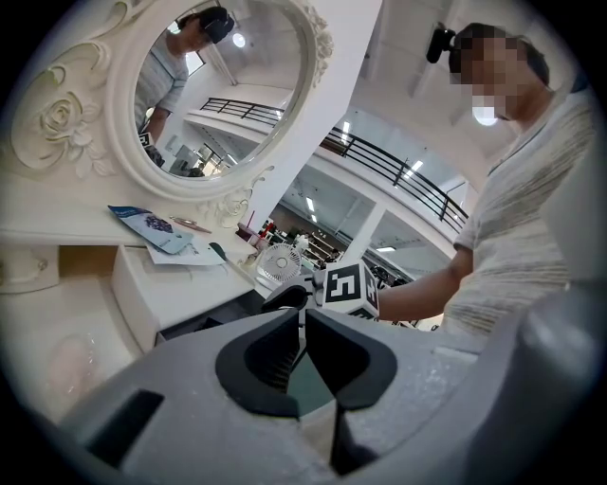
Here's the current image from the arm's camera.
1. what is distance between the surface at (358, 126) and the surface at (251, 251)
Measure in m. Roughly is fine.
4.39 m.
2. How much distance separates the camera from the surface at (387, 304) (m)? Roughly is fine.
0.23 m.
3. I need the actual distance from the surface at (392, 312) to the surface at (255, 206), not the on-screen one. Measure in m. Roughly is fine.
0.63 m.
